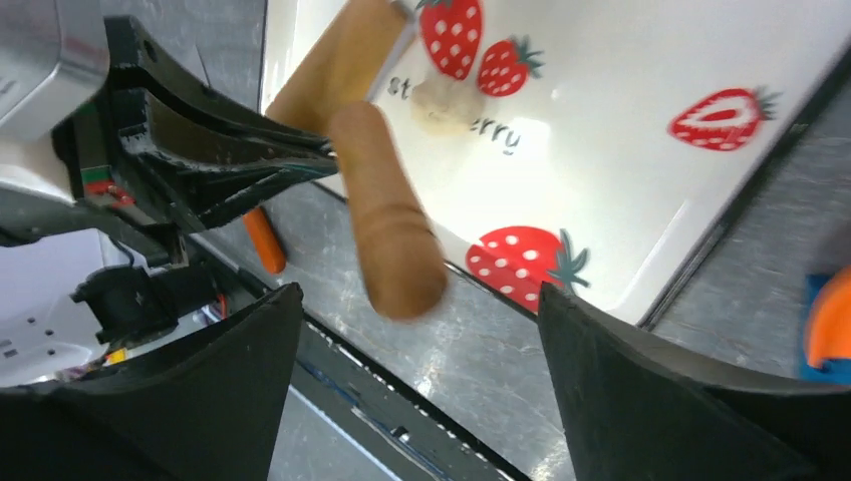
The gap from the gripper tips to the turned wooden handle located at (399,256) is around 1.8 cm.
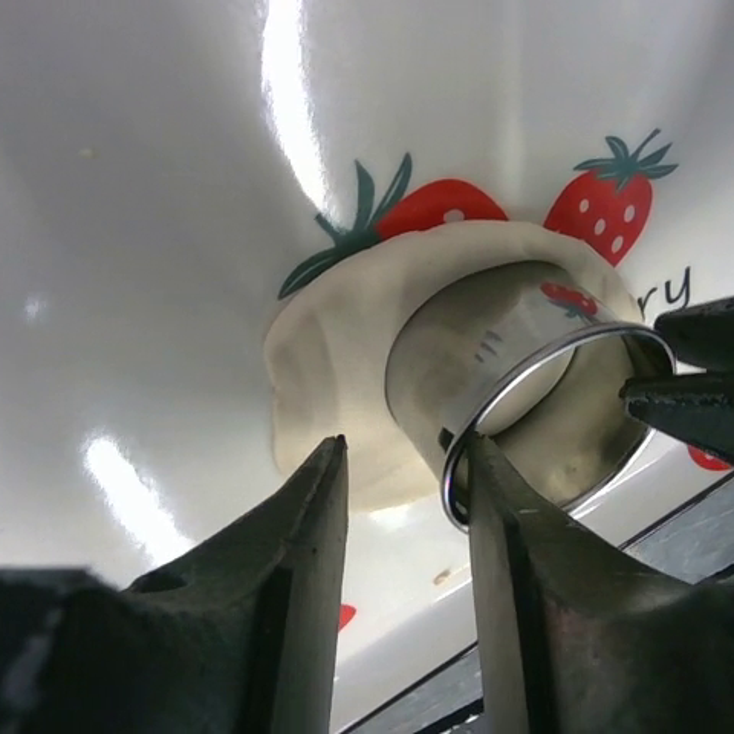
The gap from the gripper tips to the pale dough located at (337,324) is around 3.3 cm.
